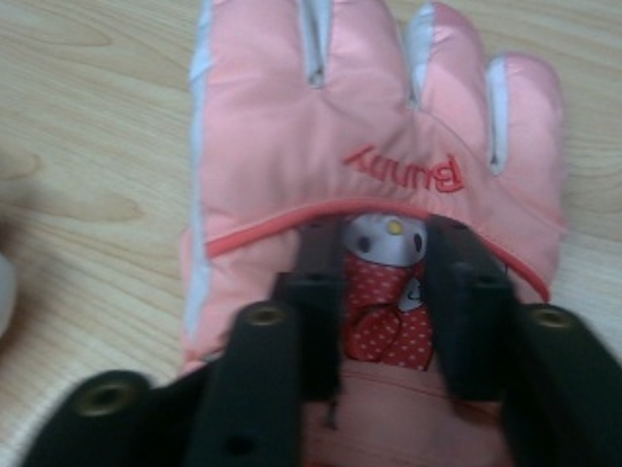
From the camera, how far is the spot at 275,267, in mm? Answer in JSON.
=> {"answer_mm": 90}
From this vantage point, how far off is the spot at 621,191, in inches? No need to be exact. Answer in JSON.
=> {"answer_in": 5}
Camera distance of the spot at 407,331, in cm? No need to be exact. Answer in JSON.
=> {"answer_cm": 9}
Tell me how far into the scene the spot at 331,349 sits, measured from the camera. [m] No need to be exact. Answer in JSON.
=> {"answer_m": 0.08}
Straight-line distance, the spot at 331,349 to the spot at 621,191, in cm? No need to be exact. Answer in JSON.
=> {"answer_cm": 11}
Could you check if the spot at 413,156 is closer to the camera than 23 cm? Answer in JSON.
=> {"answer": true}
